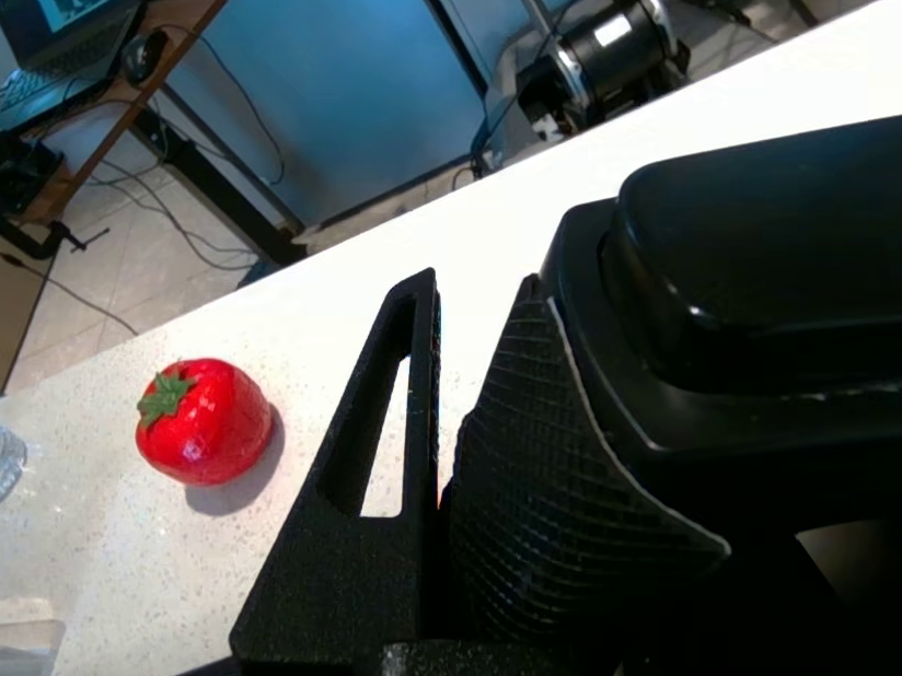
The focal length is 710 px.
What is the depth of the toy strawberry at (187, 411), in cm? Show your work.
Real size ≈ 8.0 cm
Opposite edges: (147, 387), (261, 457)
Size in the image = √((261 - 147)² + (457 - 387)²) = 134 px
Depth = focal length × real size / size in the image = 710 × 8.0 / 134 = 42.4 cm
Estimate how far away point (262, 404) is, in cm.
43.2
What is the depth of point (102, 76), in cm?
109.1
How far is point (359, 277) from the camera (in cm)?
48.9
